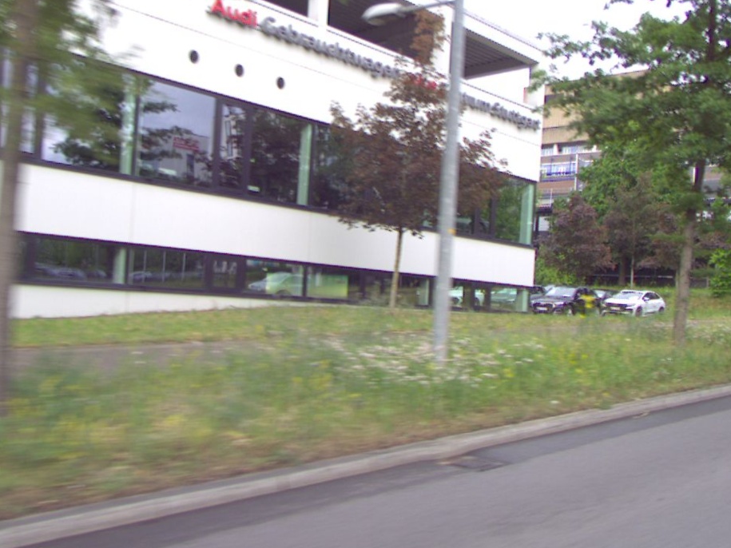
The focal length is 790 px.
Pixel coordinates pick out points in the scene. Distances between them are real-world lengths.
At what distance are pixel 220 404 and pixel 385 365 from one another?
276 centimetres

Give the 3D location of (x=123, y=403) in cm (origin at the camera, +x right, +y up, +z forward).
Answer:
(-217, -111, 687)

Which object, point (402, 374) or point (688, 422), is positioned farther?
point (688, 422)

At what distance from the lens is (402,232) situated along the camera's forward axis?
1026 inches

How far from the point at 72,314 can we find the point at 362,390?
37.8 ft

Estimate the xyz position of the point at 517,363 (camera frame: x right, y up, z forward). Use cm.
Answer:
(183, -106, 1013)

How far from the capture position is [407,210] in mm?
21712

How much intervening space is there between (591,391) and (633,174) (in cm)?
5080

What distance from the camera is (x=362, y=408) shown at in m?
7.96

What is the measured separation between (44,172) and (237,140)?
7.75 metres

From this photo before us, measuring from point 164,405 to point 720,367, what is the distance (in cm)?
958

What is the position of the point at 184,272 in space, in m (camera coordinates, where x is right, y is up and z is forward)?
(-9.74, 0.08, 41.63)

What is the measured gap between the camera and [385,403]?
308 inches

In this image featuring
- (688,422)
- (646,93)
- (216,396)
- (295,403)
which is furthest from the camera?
(646,93)

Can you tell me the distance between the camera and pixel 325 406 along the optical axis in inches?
300

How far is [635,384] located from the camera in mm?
11077

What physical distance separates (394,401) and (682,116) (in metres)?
8.94

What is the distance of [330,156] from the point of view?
32646 mm

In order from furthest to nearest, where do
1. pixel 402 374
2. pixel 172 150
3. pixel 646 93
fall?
1. pixel 172 150
2. pixel 646 93
3. pixel 402 374

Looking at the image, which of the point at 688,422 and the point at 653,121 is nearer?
the point at 688,422

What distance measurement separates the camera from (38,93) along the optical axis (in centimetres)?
583

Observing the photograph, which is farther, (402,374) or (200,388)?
(402,374)

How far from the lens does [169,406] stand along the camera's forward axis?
699cm
